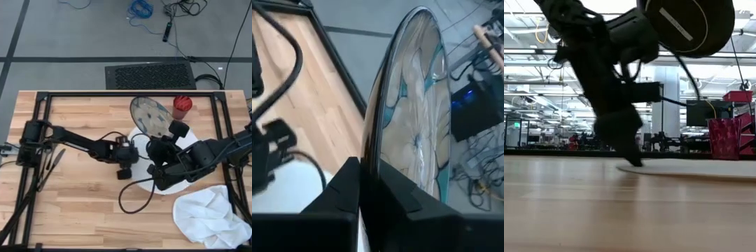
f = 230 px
Input: Where along the depth axis is point (412, 136), counting from the camera? Use metres. Number only.
Output: 0.16
Input: the depth at point (463, 171)? Use metres. Number only.
Output: 2.40
Input: Checking: how far is point (269, 61) from my camera right now? Use metres. Number only.
Output: 0.49
Input: the depth at point (478, 176)? Use metres. Number only.
Output: 2.53
Input: From where this photo was taken, how far away is point (338, 26)? Use metres. Number only.
Output: 2.35
Input: Range to point (463, 108)? Use metres. Number only.
Output: 2.65
Input: How far do you reckon point (463, 108) is from point (478, 176)? Use metres. Number only.
Output: 0.72
Input: How far away from the viewer does point (308, 11) sit? Use metres. Number only.
Output: 0.66
